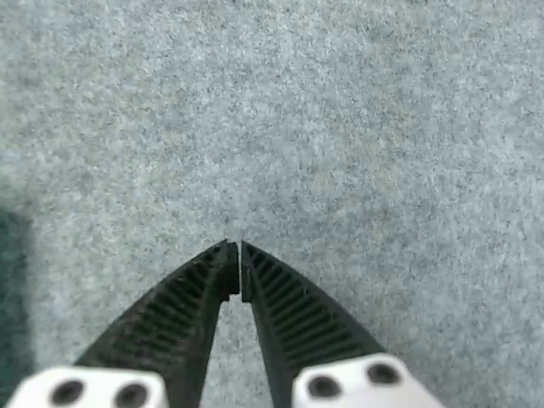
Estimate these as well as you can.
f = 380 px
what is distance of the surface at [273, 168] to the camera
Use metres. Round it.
The estimated depth of the surface at [273, 168] from the camera is 0.17 metres.
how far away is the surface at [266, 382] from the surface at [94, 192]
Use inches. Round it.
As the crow flies, the surface at [94, 192] to the surface at [266, 382] is 4 inches.
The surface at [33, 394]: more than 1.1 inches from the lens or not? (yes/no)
Yes.
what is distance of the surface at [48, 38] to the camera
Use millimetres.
The camera sees the surface at [48, 38] at a depth of 166 millimetres.
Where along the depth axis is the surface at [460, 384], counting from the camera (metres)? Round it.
From the viewpoint of this photo, the surface at [460, 384] is 0.17 metres away.
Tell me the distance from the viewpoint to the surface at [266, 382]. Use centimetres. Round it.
The surface at [266, 382] has a depth from the camera of 16 centimetres.
